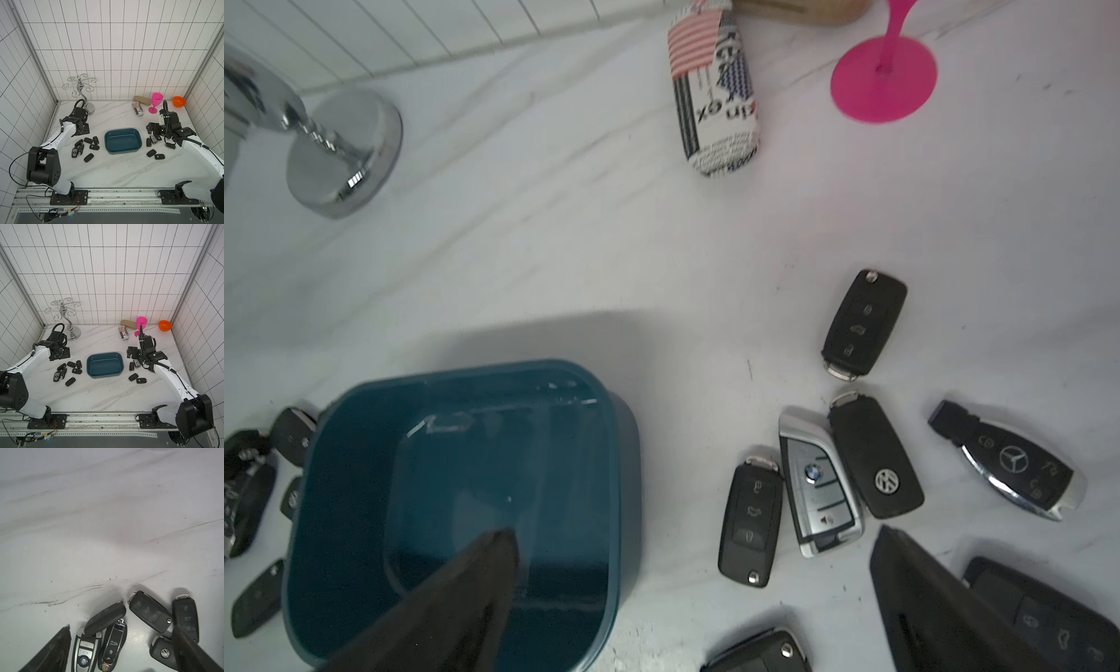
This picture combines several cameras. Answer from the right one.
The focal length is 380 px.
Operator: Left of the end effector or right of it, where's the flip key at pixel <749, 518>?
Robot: right
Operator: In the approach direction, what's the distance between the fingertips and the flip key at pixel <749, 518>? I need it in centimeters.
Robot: 9.6
